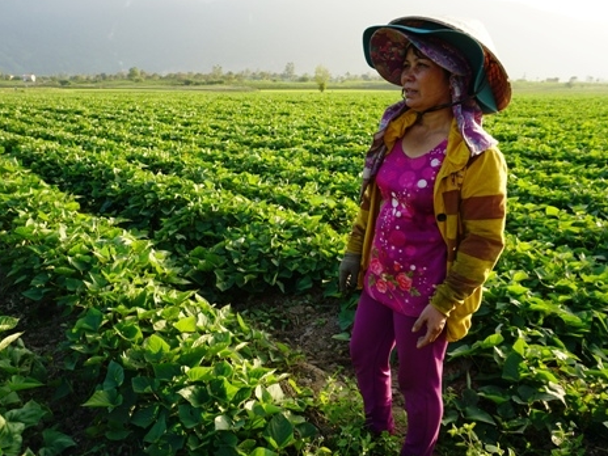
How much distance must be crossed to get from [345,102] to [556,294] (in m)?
28.6

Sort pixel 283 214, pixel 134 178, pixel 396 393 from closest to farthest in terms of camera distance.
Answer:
1. pixel 396 393
2. pixel 283 214
3. pixel 134 178

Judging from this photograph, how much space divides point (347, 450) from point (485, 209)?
155 centimetres

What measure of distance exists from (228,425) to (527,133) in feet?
49.8

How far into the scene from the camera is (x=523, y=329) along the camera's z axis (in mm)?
3918

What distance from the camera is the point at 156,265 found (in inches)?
176

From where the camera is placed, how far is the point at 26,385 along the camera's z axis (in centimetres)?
307

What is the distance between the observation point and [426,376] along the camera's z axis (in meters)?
2.66

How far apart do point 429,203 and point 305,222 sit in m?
3.39

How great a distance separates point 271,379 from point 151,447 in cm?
77

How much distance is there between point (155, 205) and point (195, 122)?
12.9 meters

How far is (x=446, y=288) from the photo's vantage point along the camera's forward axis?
7.74 feet

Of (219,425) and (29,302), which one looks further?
(29,302)

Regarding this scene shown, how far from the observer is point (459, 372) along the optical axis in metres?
3.81

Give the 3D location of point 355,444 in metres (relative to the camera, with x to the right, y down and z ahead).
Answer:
(0.29, 1.25, 2.97)

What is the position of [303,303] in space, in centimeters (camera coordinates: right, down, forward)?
(-1, 74, 503)

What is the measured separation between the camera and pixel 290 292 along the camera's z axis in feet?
17.1

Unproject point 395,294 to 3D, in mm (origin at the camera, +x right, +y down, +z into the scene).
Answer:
(463, 338, 2651)

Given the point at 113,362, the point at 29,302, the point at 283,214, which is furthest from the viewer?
the point at 283,214

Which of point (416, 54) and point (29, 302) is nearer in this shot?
point (416, 54)

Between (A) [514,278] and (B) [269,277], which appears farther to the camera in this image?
(B) [269,277]

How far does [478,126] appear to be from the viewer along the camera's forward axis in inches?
89.6

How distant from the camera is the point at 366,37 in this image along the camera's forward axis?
266 centimetres
